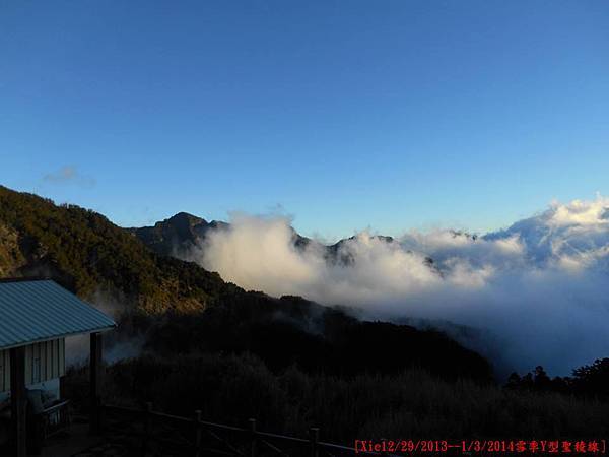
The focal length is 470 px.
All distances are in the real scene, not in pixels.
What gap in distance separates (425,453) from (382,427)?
1214mm

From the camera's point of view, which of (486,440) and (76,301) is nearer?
(486,440)

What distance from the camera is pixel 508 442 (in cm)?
878

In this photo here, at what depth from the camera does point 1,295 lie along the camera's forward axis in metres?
9.70

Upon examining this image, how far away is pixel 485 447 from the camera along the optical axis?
28.1 ft

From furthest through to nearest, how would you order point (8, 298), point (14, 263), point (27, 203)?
point (27, 203)
point (14, 263)
point (8, 298)

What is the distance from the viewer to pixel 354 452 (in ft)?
24.1

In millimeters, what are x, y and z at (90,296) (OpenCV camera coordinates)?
(-28134, 8888, 62312)

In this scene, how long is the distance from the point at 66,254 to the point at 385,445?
66.7 meters

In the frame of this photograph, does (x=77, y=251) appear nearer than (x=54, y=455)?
No

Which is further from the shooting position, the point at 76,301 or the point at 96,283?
the point at 96,283

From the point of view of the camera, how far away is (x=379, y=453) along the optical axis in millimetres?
7355

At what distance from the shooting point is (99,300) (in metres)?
64.4

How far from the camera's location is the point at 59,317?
9.70 meters

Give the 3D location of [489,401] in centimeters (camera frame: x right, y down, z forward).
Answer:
(428, 400, 1094)

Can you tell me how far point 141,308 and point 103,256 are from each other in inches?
394

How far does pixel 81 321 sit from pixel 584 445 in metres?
9.85

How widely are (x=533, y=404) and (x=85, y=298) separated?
60.2 m

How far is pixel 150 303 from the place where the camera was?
2884 inches

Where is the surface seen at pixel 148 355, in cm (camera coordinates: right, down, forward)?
(-596, 487, 1809)

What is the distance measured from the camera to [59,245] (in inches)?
2569

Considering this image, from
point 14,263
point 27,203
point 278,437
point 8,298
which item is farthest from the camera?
point 27,203

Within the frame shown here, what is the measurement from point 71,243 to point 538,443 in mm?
70273
